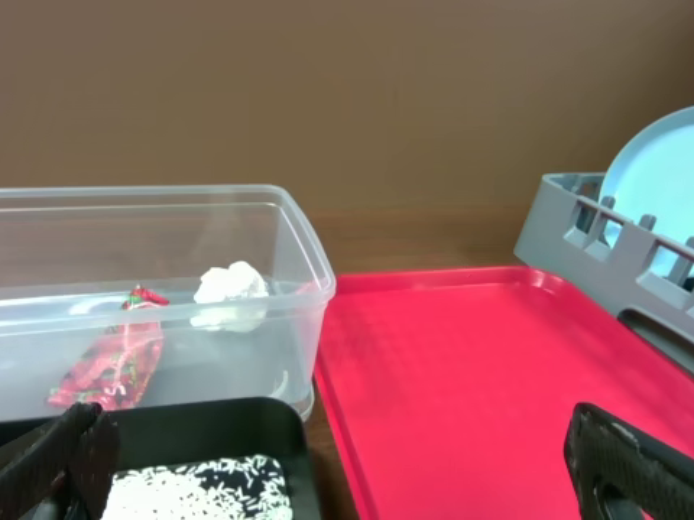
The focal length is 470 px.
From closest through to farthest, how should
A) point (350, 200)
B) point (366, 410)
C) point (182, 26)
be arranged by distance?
1. point (366, 410)
2. point (182, 26)
3. point (350, 200)

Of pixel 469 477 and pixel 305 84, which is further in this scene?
pixel 305 84

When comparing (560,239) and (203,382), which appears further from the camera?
(560,239)

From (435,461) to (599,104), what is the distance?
0.627 m

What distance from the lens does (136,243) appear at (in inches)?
15.81

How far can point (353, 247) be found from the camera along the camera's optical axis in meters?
0.558

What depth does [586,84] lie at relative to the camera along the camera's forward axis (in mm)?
677

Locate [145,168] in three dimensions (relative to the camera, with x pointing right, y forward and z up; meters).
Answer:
(-0.237, 0.547, 0.108)

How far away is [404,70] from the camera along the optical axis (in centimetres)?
58.7

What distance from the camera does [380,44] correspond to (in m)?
0.563

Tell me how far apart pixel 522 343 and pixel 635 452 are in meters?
0.367

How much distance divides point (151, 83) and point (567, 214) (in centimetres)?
47.8

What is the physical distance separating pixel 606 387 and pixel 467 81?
41.9 centimetres

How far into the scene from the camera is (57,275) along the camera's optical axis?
0.395m

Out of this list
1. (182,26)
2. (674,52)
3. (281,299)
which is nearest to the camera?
(281,299)

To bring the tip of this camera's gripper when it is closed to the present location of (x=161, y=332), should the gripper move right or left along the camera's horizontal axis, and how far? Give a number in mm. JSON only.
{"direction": "left", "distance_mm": 97}

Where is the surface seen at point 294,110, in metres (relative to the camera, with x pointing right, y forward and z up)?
(-0.064, 0.569, 0.181)

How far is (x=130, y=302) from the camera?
15.08 inches

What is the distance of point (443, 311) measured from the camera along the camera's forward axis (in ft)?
1.481

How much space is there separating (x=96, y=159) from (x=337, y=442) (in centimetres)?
43.0

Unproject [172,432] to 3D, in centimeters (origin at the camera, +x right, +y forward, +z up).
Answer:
(-10.0, 26.6, -9.9)

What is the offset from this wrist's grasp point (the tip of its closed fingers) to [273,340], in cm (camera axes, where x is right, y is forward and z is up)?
(-4.1, 18.0, -1.3)

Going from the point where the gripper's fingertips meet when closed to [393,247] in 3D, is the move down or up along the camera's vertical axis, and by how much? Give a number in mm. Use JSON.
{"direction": "up", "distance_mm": 49}

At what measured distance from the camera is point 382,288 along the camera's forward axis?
0.470m

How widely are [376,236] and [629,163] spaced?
312 mm

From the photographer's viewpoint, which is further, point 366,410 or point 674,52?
point 674,52

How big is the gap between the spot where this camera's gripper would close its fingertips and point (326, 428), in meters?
0.232
